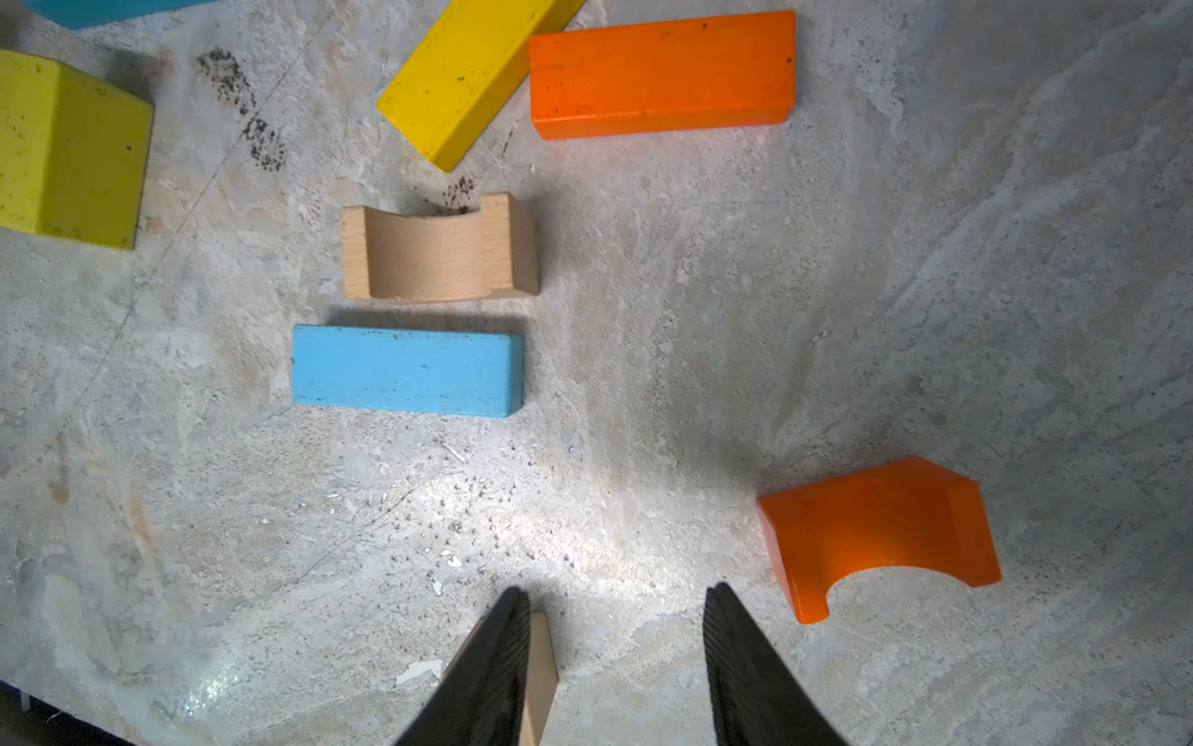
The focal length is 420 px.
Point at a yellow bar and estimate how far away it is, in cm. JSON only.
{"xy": [466, 68], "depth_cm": 14.9}
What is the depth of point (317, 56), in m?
0.169
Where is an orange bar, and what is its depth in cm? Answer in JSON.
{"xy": [702, 73], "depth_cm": 14.1}
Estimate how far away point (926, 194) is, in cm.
14.9
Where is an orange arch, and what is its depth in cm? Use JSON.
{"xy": [901, 514], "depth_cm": 13.9}
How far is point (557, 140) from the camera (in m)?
0.159
